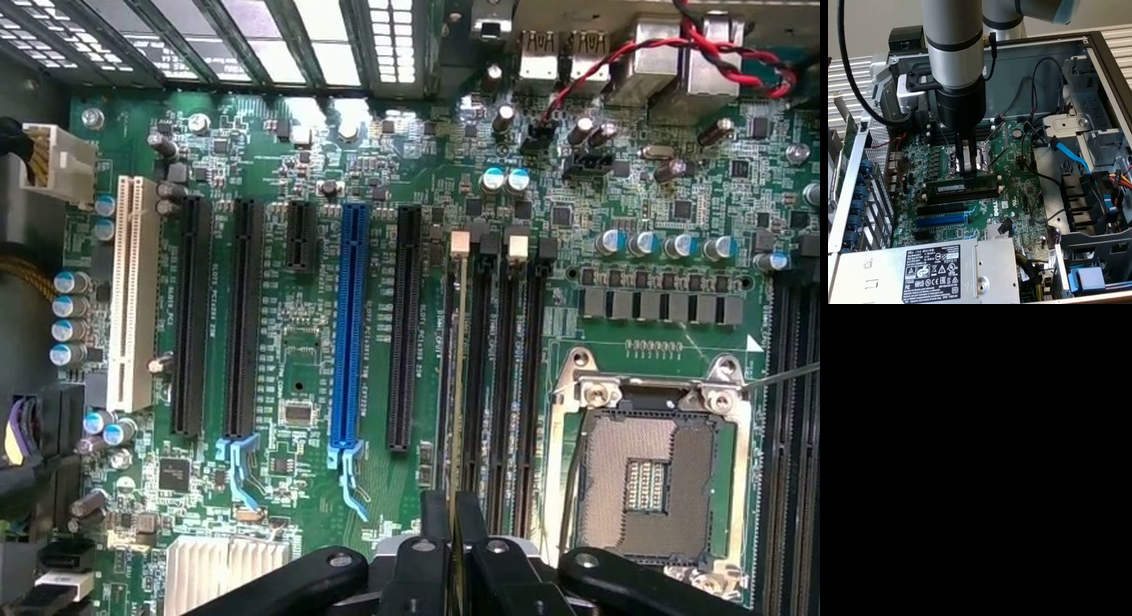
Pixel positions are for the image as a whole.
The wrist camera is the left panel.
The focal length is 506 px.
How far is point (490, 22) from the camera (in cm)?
16.6
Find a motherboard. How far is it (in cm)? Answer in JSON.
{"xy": [386, 154], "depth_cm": 19.5}
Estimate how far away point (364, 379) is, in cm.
19.6
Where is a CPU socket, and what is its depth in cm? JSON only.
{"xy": [647, 481], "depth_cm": 19.2}
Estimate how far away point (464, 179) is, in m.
0.195
